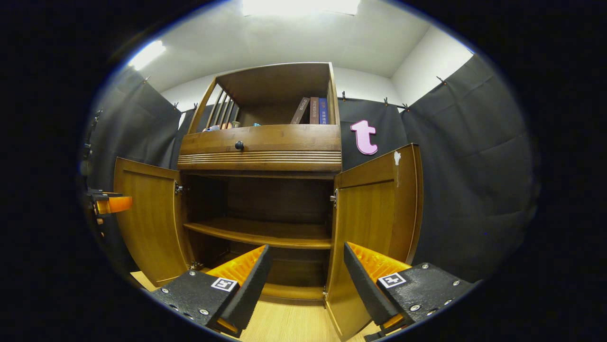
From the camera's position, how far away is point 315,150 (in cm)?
40.8

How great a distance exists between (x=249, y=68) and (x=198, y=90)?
5.836 feet

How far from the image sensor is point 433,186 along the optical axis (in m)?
0.74

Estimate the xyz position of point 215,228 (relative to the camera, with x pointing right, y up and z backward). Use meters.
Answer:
(-0.355, -0.241, -0.490)

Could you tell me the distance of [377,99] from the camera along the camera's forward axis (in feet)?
3.70

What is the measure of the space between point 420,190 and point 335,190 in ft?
0.92

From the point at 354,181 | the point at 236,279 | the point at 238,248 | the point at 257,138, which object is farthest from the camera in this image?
the point at 238,248

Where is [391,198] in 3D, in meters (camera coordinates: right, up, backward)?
(0.100, -0.032, -0.151)

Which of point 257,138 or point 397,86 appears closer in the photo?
point 257,138

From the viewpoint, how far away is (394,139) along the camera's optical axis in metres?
0.99

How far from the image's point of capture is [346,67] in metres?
1.88

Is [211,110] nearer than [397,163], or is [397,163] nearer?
[397,163]

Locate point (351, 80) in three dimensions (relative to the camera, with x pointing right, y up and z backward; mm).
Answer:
(707, 1621, -1819)

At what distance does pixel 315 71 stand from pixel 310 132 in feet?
1.51

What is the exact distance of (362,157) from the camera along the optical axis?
3.196 feet

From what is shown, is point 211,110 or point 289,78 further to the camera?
point 211,110

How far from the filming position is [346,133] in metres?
1.01

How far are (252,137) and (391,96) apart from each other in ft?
7.57

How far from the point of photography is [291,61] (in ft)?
5.61

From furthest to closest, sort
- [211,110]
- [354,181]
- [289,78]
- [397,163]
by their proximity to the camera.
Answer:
[211,110] → [289,78] → [354,181] → [397,163]

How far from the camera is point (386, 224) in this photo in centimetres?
15.5

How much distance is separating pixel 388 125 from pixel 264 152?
106.4 centimetres

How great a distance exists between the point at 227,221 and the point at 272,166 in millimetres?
470
